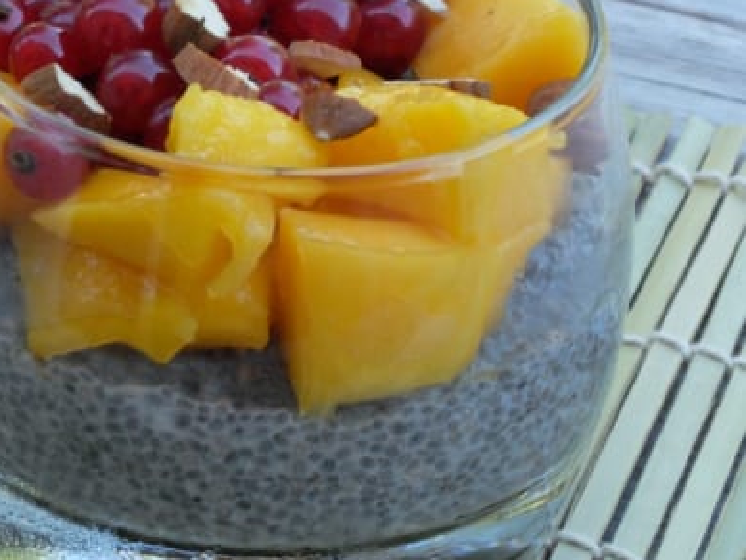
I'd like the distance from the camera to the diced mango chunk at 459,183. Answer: Looks like 13.7 inches.
